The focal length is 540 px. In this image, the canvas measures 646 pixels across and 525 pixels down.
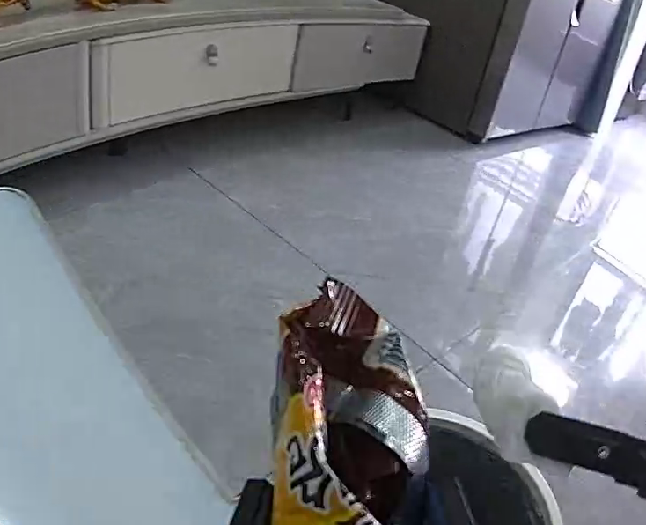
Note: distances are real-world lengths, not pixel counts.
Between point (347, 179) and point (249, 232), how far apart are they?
39.1 cm

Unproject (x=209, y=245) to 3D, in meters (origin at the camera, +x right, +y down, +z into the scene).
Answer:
(-0.239, -0.040, 1.133)

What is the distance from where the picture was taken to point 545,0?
1.575 m

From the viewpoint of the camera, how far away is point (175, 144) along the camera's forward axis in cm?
148.6

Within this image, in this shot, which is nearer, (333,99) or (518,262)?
(518,262)

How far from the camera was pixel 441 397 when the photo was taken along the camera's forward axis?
89.8 centimetres

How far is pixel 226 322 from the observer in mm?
957

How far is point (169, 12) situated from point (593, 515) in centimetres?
137.4

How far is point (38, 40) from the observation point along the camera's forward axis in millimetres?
959

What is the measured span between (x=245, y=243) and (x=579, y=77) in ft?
5.918

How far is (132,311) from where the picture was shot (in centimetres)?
94.1

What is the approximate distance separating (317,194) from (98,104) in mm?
592

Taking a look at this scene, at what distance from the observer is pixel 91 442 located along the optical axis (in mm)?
215

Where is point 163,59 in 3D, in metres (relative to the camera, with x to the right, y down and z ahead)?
(-0.386, -0.503, 1.215)

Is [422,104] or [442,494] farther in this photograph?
[422,104]

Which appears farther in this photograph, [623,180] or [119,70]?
[623,180]

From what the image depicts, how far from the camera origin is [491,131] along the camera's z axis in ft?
6.043

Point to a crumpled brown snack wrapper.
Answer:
(343, 464)

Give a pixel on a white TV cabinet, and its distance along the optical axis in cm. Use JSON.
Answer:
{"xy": [185, 68], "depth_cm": 127.5}
